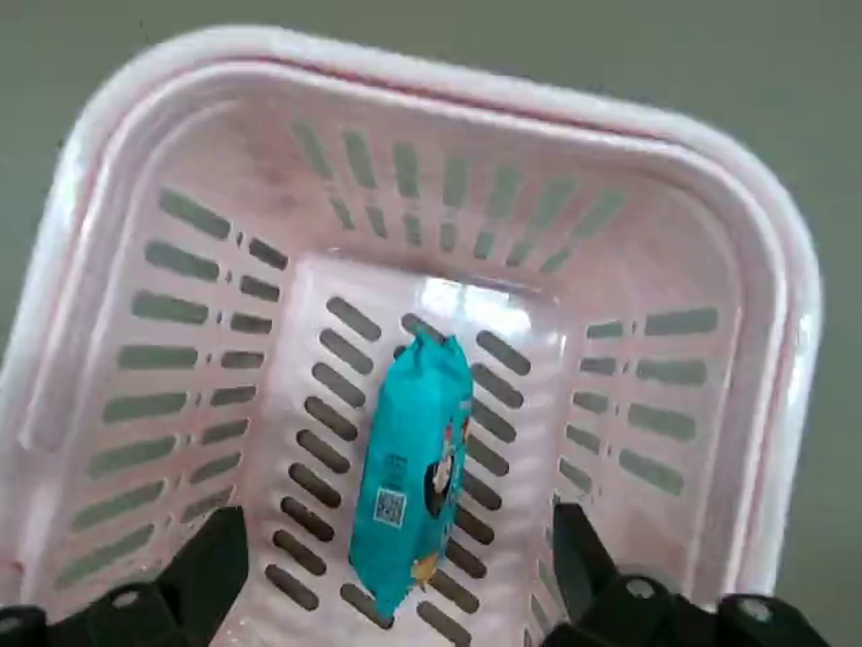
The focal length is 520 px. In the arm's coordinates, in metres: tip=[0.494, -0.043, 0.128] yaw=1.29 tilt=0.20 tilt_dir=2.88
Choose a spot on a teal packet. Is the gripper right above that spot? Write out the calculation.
Teal packet: at (418, 444)
Going straight down, the gripper lands at: (414, 465)
Offset right in the image ≈ 0.002 m
Offset up in the image ≈ 0.009 m
Image right, in the arm's axes = (cos(yaw), sin(yaw)) = (cos(1.29), sin(1.29)) = (0.277, 0.961)
Image up, in the arm's axes = (-sin(yaw), cos(yaw)) = (-0.961, 0.277)
Move = offset right × image right + offset up × image up = 0.002 × (0.277, 0.961) + 0.009 × (-0.961, 0.277) = (-0.008, 0.004) m
Goal = tip + move = (0.494, -0.043) + (-0.008, 0.004) = (0.486, -0.039) m
Length of the move = √((-0.008)² + 0.004²) = 0.009 m
Lined up (within 0.02 m)? 0.009 < 0.02, so yes
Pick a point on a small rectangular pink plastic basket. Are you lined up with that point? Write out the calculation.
Small rectangular pink plastic basket: at (276, 201)
Going straight down, the gripper lands at: (414, 465)
Offset right in the image ≈ -0.056 m
Offset up in the image ≈ 0.111 m
Image right, in the arm's axes = (cos(yaw), sin(yaw)) = (cos(1.29), sin(1.29)) = (0.277, 0.961)
Image up, in the arm's axes = (-sin(yaw), cos(yaw)) = (-0.961, 0.277)
Move = offset right × image right + offset up × image up = -0.056 × (0.277, 0.961) + 0.111 × (-0.961, 0.277) = (-0.122, -0.023) m
Goal = tip + move = (0.494, -0.043) + (-0.122, -0.023) = (0.372, -0.066) m
Length of the move = √((-0.122)² + (-0.023)²) = 0.124 m
Lined up (within 0.02 m)? 0.124 ≥ 0.02, so no
